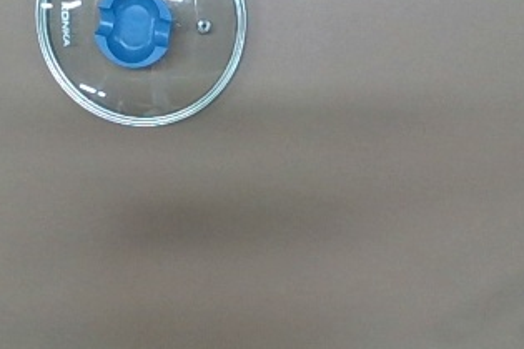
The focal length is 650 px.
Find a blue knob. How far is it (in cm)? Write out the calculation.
Location: (133, 29)
Edges: (100, 23), (171, 31)
Size in the image = √((171 − 100)² + (31 − 23)²) = 71 px
Real size ≈ 5.6 cm
Depth = focal length × real size / size in the image = 650 × 5.6 / 71 = 51.3 cm
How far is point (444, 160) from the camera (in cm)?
56.9
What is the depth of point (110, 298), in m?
0.605
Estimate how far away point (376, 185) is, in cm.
57.5
